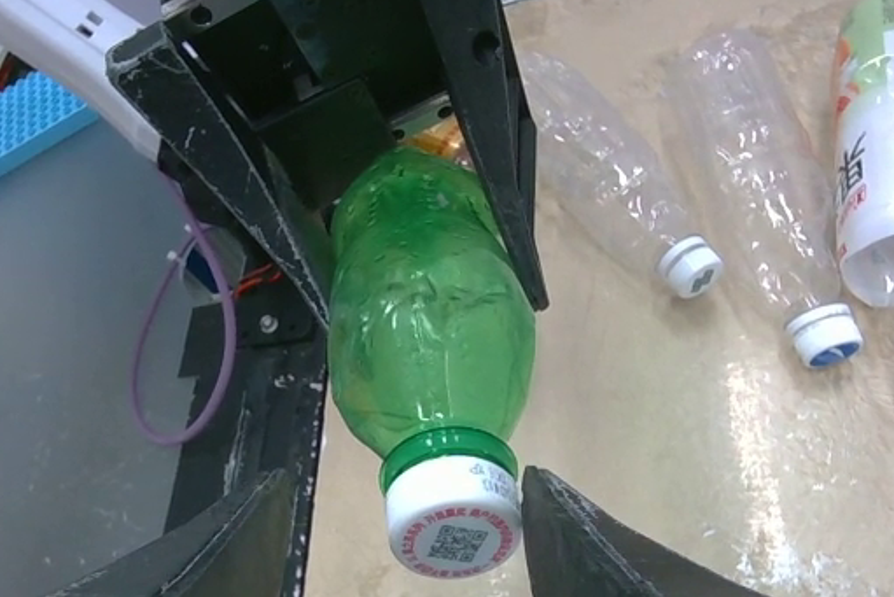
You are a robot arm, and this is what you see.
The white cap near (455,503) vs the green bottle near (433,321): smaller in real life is the white cap.
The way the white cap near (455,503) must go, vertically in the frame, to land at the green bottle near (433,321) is up.
